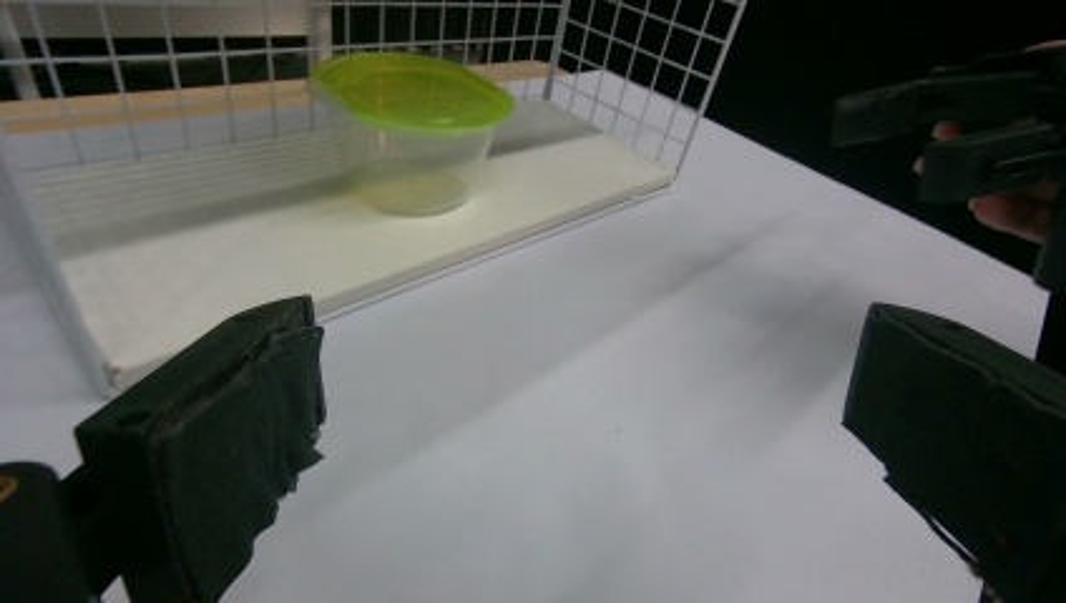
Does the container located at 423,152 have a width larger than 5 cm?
yep
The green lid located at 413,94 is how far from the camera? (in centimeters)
31.7 cm
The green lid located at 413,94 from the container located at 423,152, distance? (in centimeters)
5.6 cm
